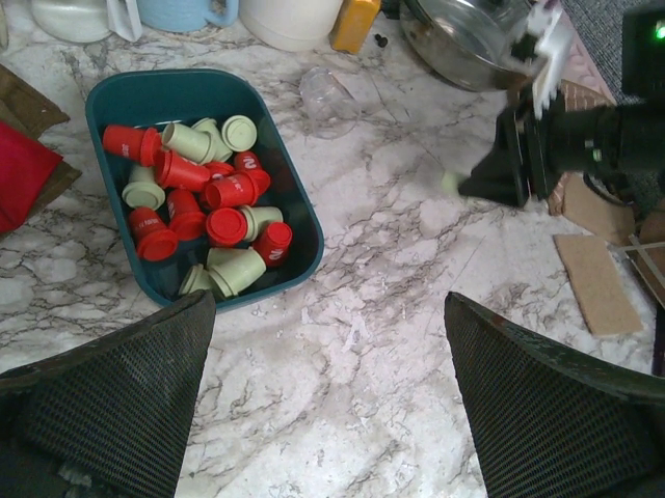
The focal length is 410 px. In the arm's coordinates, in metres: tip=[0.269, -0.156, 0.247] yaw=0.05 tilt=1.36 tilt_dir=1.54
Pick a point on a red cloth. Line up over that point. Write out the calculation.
Red cloth: pixel (28, 163)
Spot straight below the gripper: (225, 388)
Error right in the picture: about -0.192 m
Error up in the picture: about 0.174 m
Picture right, in the arm's axes = (cos(yaw), sin(yaw)) = (cos(0.05), sin(0.05)) = (0.999, 0.050)
Picture up, in the arm's axes = (-sin(yaw), cos(yaw)) = (-0.050, 0.999)
Move = error right * picture right + error up * picture up = -0.192 * (0.999, 0.050) + 0.174 * (-0.050, 0.999) = (-0.201, 0.164) m
Target = tip + move = (0.269, -0.156) + (-0.201, 0.164) = (0.068, 0.008) m
Length of the move = sqrt((-0.201)^2 + 0.164^2) = 0.259 m
Lined up before moving (within 0.02 m)? 0.259 >= 0.02, so no
